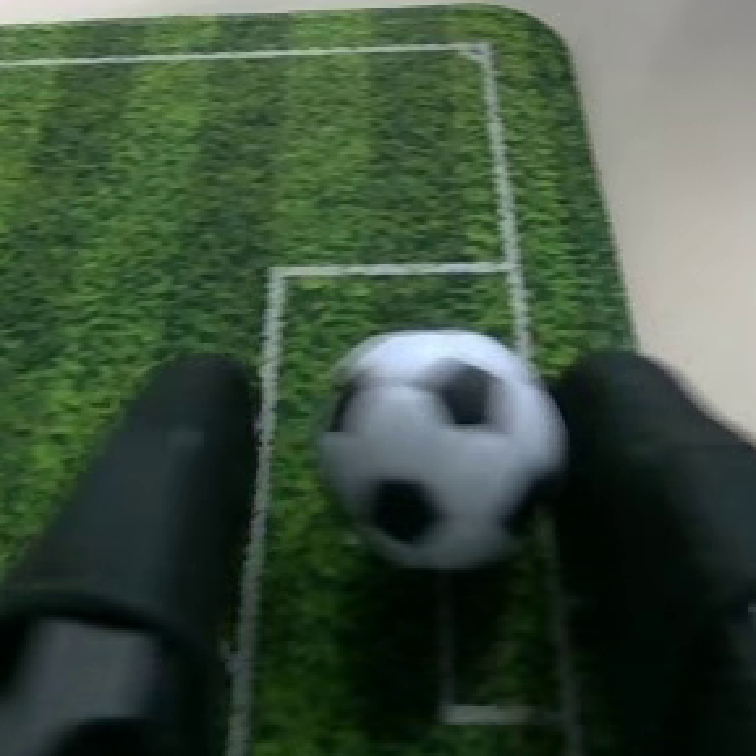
Q1. The soccer ball — how wide is it in reality, in mm?
A1. 24

